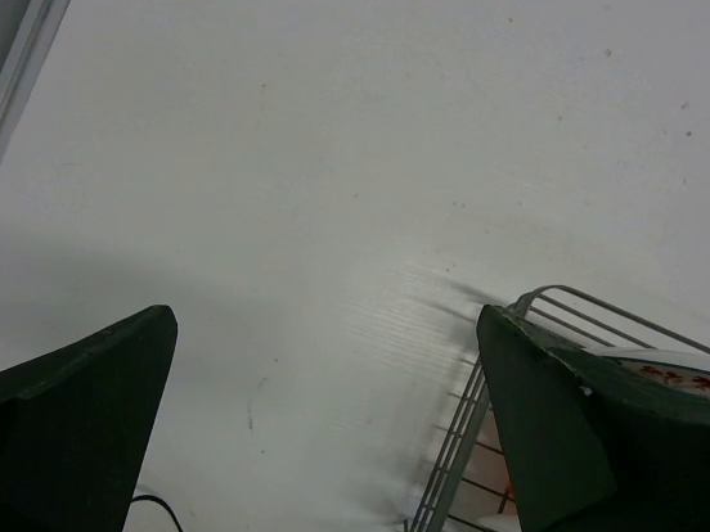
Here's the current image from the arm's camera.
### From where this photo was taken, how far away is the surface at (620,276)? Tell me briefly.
45.0 centimetres.

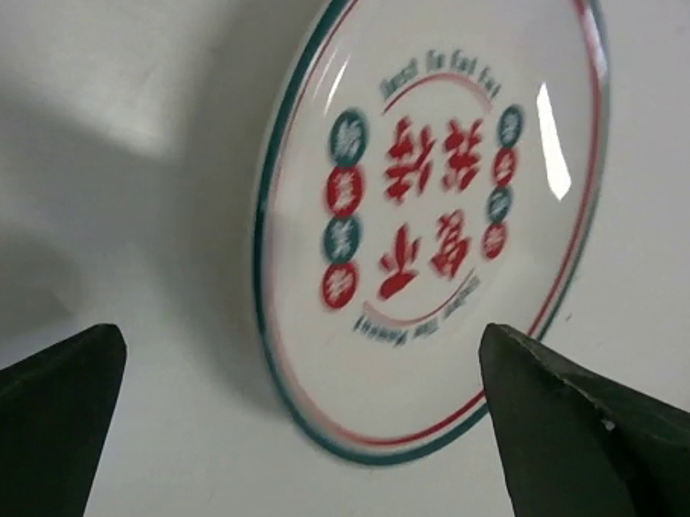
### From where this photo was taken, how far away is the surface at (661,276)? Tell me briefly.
45.3 centimetres.

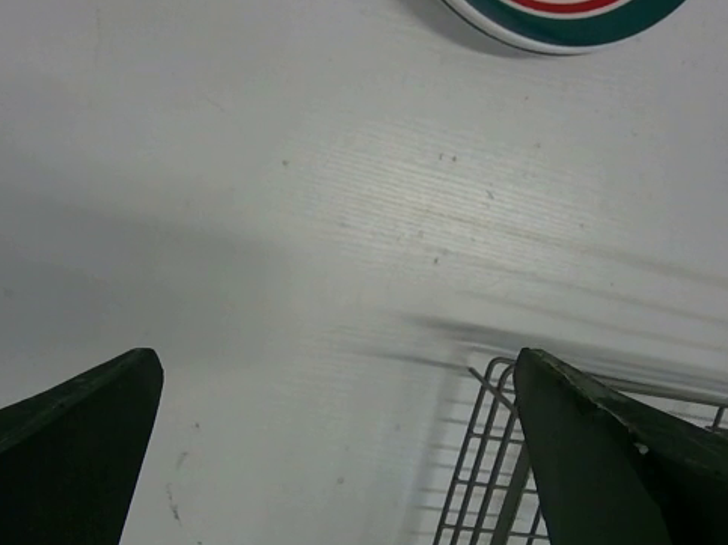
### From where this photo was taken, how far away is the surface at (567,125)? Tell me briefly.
34.2 centimetres.

